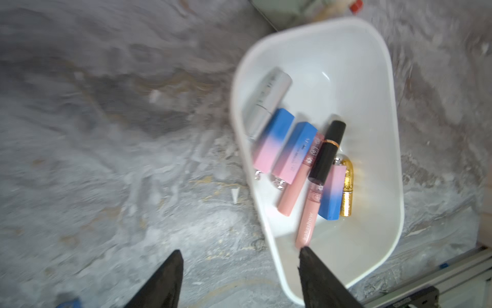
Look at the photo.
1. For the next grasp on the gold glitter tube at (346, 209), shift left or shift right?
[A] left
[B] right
B
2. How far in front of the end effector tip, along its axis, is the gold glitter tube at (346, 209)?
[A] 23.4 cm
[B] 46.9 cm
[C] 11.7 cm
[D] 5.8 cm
C
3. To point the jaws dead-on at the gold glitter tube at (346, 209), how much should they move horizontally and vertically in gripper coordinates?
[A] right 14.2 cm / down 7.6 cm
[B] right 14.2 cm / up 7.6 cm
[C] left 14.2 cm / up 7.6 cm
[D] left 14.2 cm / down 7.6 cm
A
